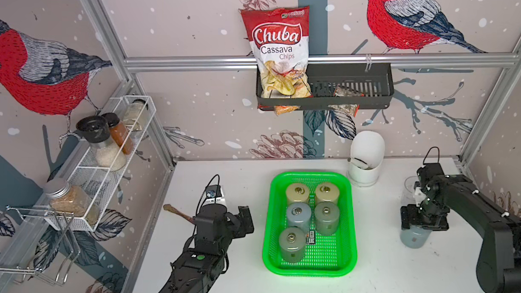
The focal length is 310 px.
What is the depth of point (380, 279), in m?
0.912
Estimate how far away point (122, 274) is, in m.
0.956
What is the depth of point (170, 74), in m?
0.995
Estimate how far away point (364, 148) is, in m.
1.091
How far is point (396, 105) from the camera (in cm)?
111.3
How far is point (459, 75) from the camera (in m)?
1.031
